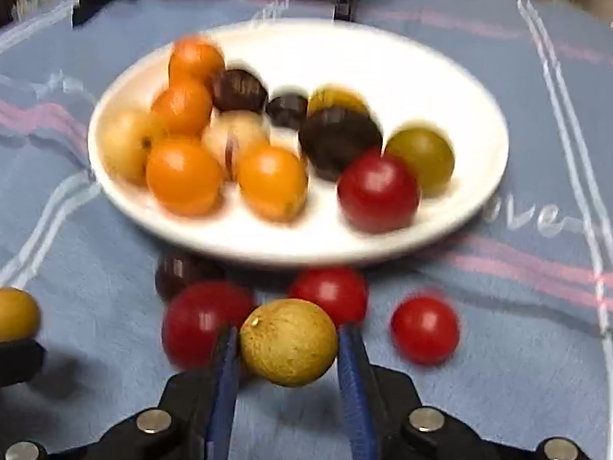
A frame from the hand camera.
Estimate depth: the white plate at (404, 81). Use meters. It's roughly 0.32 m from the lens.
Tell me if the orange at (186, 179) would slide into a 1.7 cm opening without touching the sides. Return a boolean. False
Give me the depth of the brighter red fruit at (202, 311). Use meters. Somewhere near 0.16 m.
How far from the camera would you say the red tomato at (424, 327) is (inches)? 7 in.
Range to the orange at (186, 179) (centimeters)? Looks like 21 cm.
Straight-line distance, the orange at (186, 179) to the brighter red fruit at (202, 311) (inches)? Straight line: 3 in.
